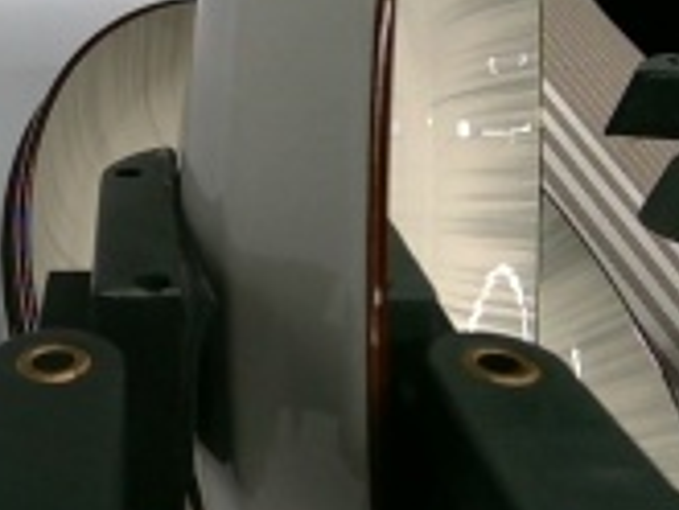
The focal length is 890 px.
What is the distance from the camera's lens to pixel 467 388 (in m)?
0.08

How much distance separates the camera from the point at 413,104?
0.21 meters

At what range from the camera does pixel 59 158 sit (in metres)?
0.16

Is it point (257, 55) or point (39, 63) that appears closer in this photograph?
point (257, 55)

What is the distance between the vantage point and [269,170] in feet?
0.26

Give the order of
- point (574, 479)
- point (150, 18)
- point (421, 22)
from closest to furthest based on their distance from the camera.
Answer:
point (574, 479)
point (150, 18)
point (421, 22)

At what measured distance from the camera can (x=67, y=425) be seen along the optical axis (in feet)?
0.21

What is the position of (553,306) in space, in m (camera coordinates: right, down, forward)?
(0.055, 0.013, 0.260)

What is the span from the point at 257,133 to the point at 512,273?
0.504ft

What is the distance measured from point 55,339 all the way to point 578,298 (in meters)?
0.20

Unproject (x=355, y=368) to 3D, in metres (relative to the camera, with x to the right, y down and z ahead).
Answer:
(0.001, 0.009, 0.075)

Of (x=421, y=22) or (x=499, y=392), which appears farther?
(x=421, y=22)

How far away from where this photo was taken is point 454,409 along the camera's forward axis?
0.242 ft

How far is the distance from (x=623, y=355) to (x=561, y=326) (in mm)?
16

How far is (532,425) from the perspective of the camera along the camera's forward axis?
72 millimetres

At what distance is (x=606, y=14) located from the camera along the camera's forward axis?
24.24 inches

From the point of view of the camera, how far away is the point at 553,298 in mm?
261

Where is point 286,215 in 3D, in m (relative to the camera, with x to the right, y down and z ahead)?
(-0.005, -0.003, 0.078)

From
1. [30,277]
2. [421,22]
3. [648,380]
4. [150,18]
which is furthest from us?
[648,380]

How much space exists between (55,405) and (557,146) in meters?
0.36

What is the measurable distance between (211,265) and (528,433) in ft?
0.11
